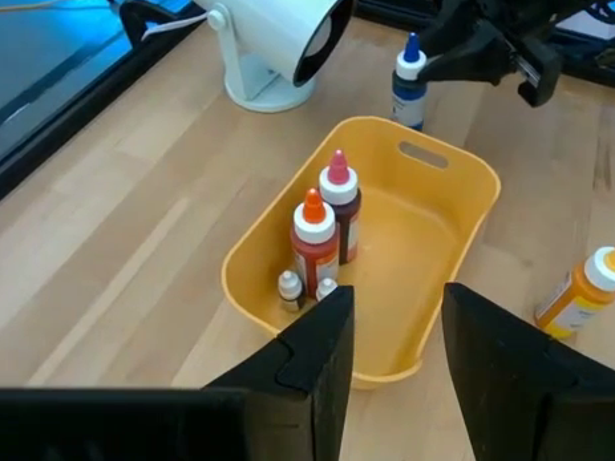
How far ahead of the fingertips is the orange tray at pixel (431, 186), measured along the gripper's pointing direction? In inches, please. 11.3 inches from the fingertips.
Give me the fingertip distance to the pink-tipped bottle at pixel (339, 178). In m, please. 0.199 metres.
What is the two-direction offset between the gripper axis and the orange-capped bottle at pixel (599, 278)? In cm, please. Move the gripper 14.7 centimetres right and 7.1 centimetres down.
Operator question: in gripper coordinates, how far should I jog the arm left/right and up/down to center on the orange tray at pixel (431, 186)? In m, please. The alignment correction needed for the orange tray at pixel (431, 186) in the gripper's frame is 0.051 metres right and 0.040 metres down.
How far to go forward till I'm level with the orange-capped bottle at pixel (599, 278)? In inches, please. Around 6.3 inches to go.
